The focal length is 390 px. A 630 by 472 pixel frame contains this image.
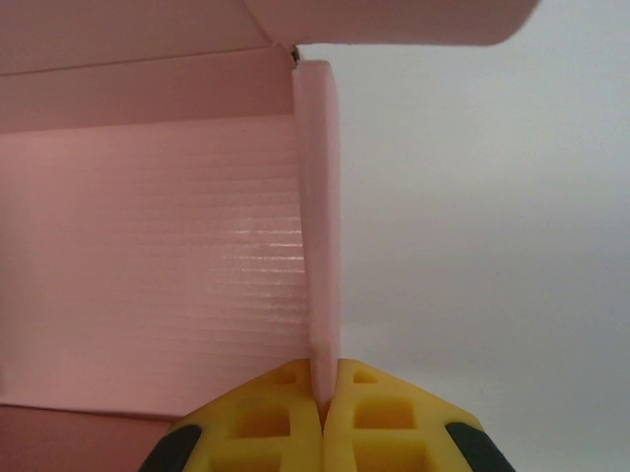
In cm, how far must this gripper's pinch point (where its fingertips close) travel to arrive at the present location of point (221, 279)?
6.8

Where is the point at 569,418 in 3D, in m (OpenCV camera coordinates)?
(0.110, 0.080, 0.165)

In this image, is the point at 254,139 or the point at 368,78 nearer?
the point at 254,139

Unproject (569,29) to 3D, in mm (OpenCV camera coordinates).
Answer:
(160, -131, 241)

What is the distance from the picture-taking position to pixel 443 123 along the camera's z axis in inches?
8.76

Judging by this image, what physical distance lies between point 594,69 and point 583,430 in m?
0.203

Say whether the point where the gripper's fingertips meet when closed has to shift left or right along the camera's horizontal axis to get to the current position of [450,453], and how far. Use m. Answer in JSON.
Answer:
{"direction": "right", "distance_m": 0.018}

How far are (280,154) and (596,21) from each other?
24.2cm

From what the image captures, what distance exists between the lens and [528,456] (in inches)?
6.35

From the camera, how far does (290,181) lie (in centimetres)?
14.0

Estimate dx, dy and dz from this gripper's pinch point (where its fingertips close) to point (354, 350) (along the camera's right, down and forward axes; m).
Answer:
(0.017, 0.019, 0.087)

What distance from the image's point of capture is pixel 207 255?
0.148m

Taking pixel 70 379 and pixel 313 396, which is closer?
pixel 313 396

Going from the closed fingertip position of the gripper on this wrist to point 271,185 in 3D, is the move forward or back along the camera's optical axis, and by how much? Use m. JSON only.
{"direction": "forward", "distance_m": 0.048}

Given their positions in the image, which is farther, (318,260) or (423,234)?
(423,234)

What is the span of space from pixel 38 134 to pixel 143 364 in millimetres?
108

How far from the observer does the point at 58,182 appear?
0.528 ft

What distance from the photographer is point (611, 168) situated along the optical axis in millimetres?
206

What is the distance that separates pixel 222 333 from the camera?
5.86 inches

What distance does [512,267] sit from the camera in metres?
0.190

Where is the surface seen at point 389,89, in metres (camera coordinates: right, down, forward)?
(0.044, -0.089, 0.233)

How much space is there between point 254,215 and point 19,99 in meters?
0.096

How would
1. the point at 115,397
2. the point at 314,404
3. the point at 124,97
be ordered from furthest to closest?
the point at 115,397, the point at 124,97, the point at 314,404

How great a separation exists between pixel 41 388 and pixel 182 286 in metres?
0.085

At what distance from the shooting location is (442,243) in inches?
7.76

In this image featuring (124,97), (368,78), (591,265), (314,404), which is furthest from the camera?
(368,78)

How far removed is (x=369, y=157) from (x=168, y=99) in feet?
0.383
